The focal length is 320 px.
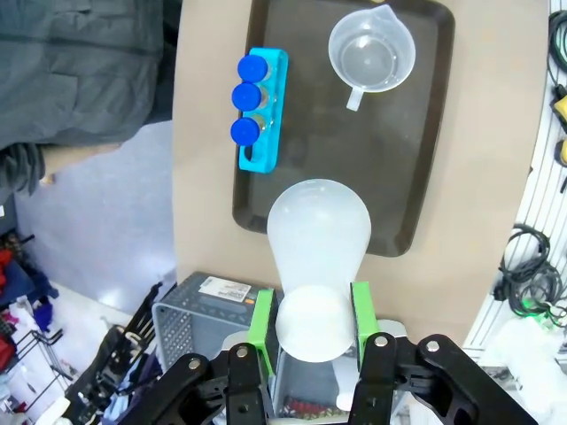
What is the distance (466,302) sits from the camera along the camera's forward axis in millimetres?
518

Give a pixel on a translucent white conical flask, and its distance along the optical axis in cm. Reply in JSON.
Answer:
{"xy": [319, 231], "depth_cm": 19.7}

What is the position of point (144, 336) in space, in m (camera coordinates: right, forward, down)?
(-0.580, 1.179, 0.488)

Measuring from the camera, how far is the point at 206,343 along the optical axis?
67.3cm

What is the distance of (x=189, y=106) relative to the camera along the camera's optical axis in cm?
49.1

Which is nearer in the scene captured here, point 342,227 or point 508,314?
point 342,227

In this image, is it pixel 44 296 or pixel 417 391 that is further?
pixel 44 296

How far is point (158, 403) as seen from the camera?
8.1cm

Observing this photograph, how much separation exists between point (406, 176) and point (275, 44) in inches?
10.92

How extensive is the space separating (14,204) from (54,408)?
1642 mm

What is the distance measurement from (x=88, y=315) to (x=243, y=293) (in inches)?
90.54

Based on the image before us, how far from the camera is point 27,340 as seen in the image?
238.0 cm

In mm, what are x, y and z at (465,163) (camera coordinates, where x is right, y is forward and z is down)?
(276, 436, -83)

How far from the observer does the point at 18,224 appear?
2.043 m

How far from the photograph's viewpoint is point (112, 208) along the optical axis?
1.726 metres

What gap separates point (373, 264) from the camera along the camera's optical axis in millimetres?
528

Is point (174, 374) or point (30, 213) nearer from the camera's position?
point (174, 374)

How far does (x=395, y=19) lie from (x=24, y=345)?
3870 millimetres
